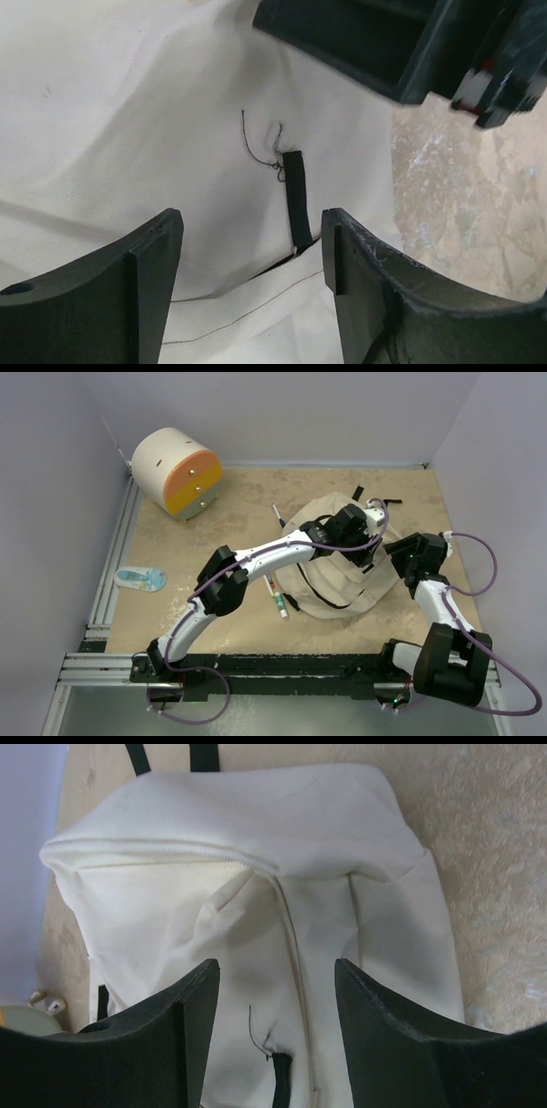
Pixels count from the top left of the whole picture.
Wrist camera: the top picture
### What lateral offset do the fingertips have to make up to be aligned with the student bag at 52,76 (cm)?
Just about 8.6 cm to the left.

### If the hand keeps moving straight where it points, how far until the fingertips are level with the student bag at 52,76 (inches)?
Roughly 2.0 in ahead of the tips.

